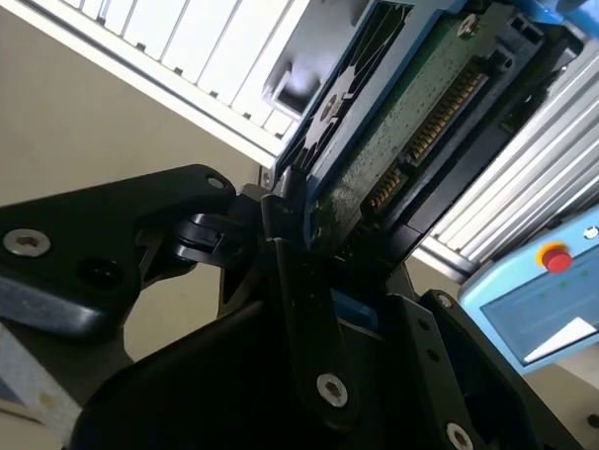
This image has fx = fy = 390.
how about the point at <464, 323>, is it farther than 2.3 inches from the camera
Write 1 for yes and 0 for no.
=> 1
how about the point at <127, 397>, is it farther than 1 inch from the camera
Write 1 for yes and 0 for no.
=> 1
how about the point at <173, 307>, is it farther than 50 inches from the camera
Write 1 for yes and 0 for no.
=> 1
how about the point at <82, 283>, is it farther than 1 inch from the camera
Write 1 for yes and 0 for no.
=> 1
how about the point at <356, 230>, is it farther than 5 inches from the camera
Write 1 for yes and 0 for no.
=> 0
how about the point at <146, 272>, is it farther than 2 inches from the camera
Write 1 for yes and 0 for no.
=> 1
